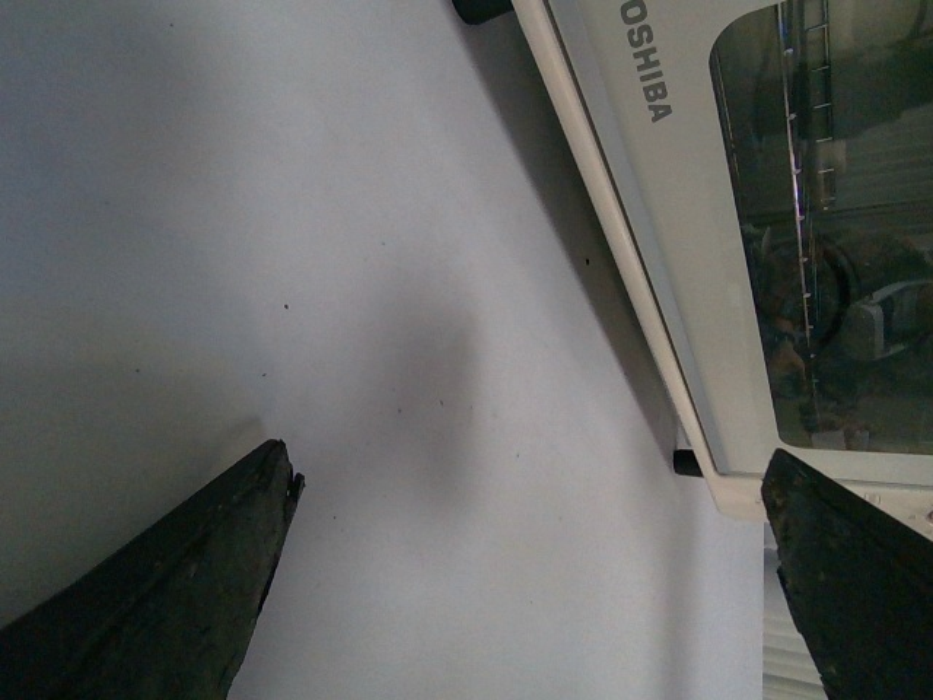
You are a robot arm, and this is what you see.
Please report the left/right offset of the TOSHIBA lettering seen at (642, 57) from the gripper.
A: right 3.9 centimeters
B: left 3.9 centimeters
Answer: A
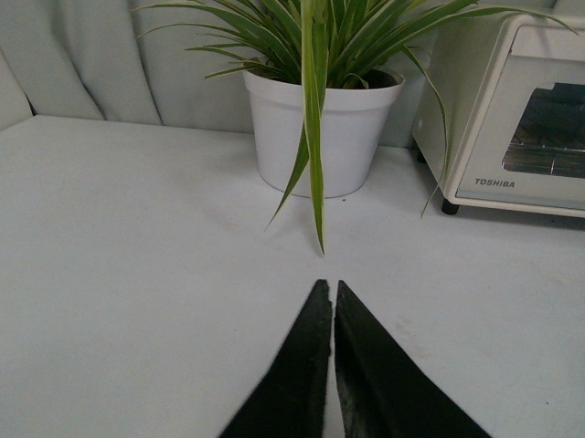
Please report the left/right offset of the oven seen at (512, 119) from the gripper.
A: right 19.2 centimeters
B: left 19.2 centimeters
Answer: A
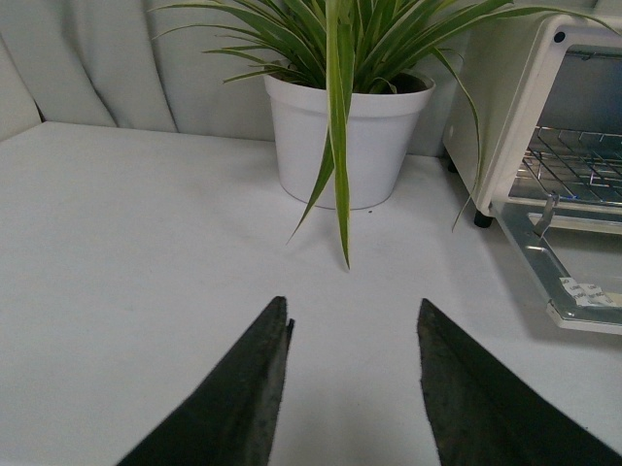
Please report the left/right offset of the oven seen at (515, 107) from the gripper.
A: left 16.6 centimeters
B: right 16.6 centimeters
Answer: B
